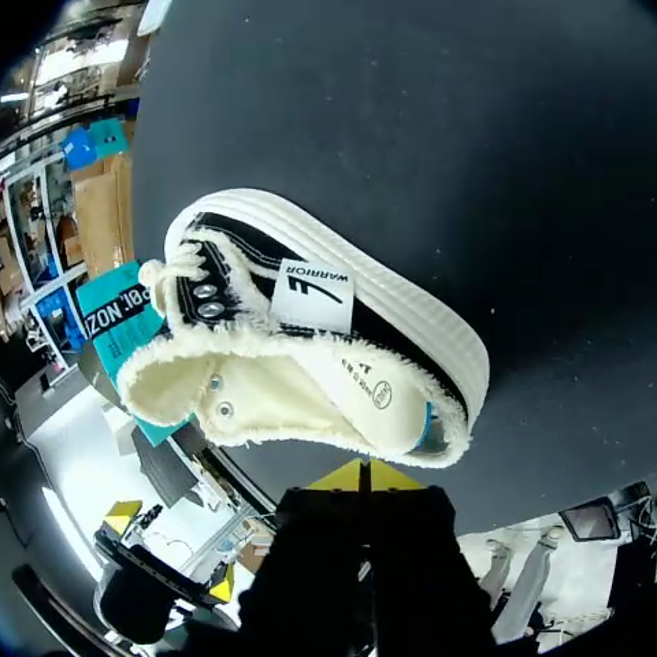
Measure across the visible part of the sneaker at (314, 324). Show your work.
Actual span ≈ 11.5 cm
Opposite edges: (277, 438), (343, 239)
Span in the image = √((343 - 277)² + (438 - 239)²) = 210 px
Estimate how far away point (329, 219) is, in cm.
15.5
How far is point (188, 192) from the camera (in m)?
0.22
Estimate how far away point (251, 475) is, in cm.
63.9
